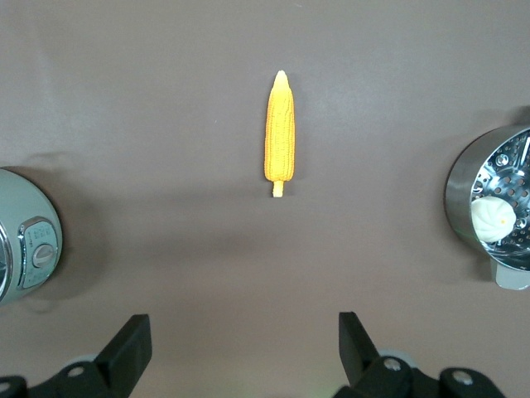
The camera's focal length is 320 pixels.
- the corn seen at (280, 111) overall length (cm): 21
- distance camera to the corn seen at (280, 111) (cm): 52
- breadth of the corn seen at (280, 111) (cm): 5
